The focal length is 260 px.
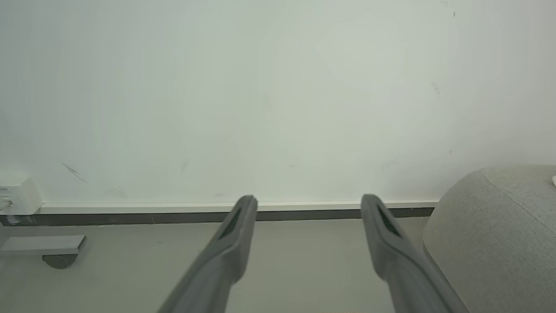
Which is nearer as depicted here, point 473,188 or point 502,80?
point 473,188

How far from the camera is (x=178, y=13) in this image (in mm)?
549

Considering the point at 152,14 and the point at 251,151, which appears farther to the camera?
the point at 251,151

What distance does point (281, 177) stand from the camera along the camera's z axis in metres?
0.740

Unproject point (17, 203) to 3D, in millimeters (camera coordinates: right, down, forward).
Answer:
(-647, 116, 666)

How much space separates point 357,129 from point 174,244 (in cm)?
58.9

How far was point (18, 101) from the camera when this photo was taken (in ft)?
1.979

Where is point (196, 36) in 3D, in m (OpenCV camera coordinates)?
(-0.164, -0.244, 0.568)

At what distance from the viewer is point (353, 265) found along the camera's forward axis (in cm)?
67.1

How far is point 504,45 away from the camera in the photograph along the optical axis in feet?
1.976

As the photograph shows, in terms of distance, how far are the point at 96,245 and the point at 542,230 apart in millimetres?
981

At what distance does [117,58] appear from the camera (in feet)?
1.899

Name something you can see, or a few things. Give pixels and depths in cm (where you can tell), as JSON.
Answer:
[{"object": "seat", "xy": [520, 256], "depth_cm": 36.6}, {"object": "white wall box", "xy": [11, 194]}]

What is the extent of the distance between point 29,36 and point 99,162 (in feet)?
0.950

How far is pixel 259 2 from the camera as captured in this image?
21.50 inches

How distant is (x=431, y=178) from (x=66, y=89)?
38.68 inches

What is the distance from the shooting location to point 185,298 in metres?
0.065

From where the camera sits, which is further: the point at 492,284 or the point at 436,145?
the point at 436,145
